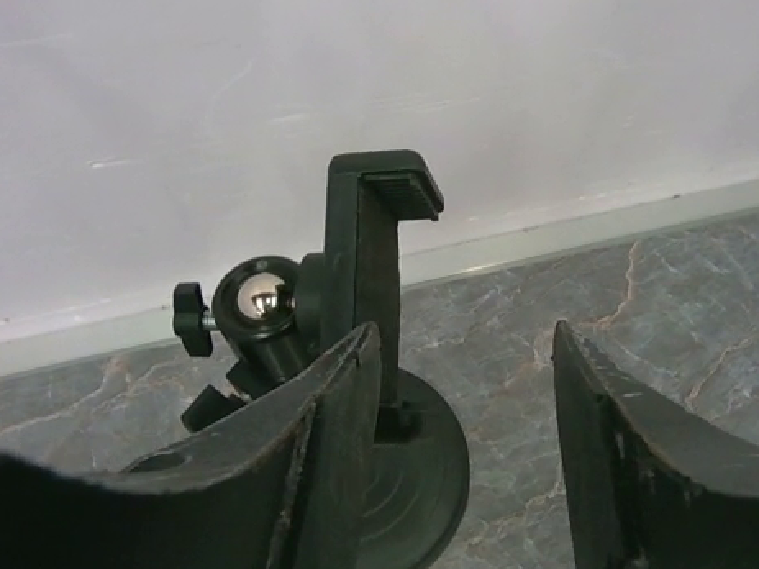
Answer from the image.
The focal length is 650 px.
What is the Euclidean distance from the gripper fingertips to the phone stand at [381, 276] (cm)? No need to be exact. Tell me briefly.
The straight-line distance between the gripper tips and the phone stand at [381, 276] is 3 centimetres.
